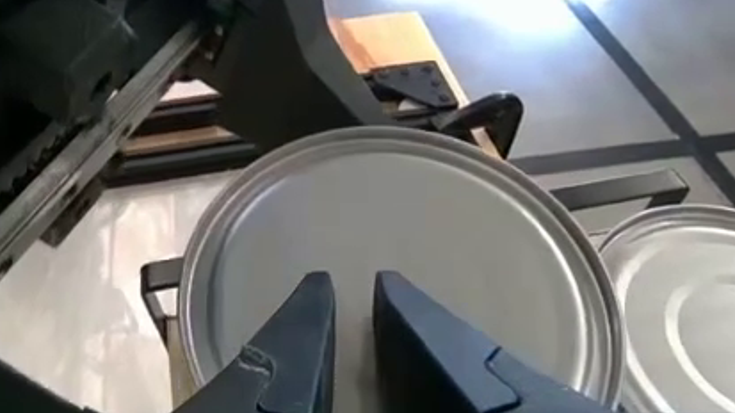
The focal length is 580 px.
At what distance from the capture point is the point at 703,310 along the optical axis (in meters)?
0.151

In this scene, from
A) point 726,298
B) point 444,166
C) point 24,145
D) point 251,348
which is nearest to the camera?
point 251,348

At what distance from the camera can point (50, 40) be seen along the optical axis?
9.6cm

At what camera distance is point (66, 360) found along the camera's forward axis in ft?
1.135

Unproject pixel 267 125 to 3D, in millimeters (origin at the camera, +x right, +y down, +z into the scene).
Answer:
(-28, -23, 162)

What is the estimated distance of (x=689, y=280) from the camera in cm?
15.6

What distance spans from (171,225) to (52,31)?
34.0 centimetres

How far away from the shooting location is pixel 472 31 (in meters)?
2.006

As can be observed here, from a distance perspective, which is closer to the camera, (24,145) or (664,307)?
(24,145)

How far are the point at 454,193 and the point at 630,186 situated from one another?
4.76 inches

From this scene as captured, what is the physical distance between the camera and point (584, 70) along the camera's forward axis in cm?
191.3

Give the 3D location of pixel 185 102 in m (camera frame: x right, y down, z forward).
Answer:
(-0.146, -0.084, 0.455)

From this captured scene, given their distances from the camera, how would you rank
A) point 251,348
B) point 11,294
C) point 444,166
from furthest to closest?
point 11,294 → point 444,166 → point 251,348

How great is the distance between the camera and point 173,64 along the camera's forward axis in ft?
0.451

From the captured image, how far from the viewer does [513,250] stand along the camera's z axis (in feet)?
0.393

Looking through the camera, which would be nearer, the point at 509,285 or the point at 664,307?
the point at 509,285

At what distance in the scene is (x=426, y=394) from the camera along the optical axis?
77 millimetres

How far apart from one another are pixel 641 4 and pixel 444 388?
2.448 meters

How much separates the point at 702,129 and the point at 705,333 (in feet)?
6.104

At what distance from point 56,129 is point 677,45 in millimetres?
2271

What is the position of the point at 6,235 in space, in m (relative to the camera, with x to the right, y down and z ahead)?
(-0.068, 0.006, 0.103)

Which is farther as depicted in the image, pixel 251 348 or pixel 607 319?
pixel 607 319

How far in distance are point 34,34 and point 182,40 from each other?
0.155ft
